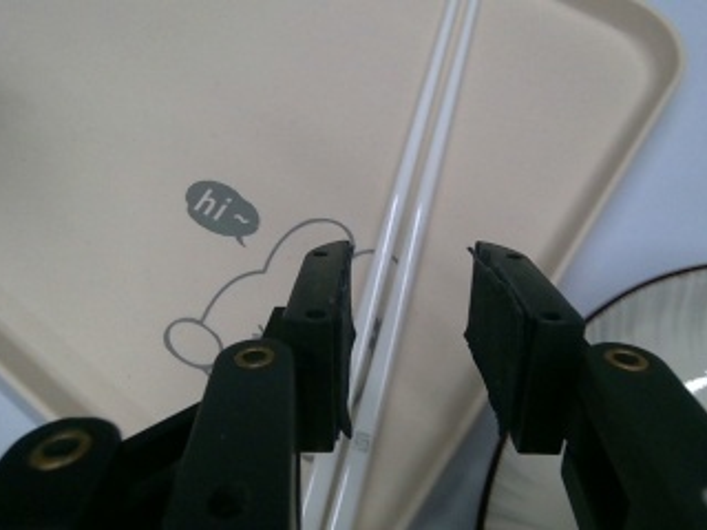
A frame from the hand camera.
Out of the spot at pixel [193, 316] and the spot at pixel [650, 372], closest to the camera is the spot at pixel [650, 372].
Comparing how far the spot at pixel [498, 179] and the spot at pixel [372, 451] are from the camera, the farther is the spot at pixel [498, 179].
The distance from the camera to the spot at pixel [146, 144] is 0.192 meters.
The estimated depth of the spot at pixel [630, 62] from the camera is 0.204 meters.
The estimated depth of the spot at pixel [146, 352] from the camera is 0.160 meters.
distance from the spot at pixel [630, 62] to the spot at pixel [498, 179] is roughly 0.089 meters
